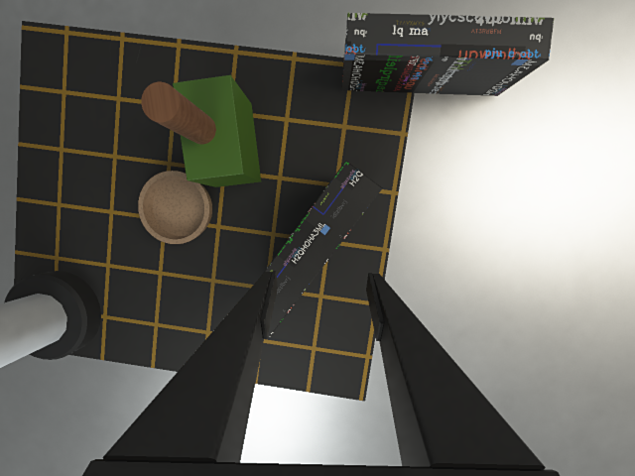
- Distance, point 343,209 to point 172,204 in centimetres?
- About 19cm.
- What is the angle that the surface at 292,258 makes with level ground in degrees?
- About 0°.
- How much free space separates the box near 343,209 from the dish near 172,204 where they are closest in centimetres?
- About 8cm.
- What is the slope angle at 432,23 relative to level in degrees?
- About 0°.
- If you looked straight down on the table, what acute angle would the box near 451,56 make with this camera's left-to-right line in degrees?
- About 3°.
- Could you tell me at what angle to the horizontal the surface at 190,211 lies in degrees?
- About 0°.
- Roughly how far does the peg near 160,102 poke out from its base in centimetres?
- About 5cm.
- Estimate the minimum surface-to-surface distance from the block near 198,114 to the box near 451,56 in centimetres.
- About 9cm.
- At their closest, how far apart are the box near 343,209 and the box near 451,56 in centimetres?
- About 8cm.
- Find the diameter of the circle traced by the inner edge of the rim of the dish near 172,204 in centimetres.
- About 6cm.
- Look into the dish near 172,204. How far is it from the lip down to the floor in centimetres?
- About 1cm.
